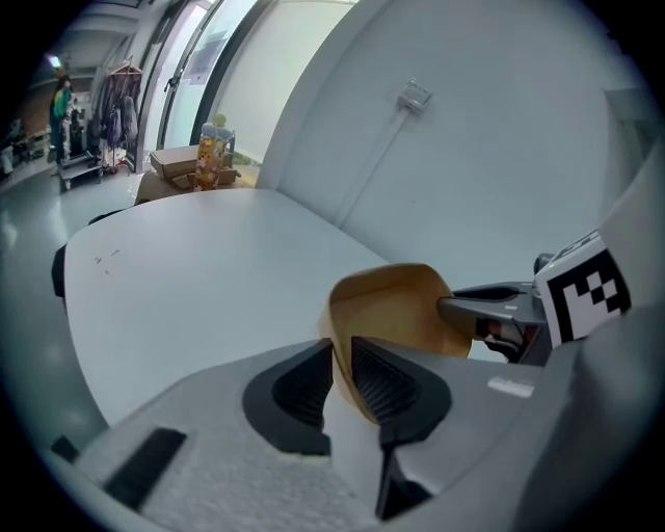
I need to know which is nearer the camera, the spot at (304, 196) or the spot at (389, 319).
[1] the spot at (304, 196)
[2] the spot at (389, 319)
[2]

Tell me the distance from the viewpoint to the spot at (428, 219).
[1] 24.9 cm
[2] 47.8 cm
[2]

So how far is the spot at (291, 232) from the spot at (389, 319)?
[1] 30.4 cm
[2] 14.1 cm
[1]

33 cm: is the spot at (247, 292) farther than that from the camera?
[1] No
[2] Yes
[1]

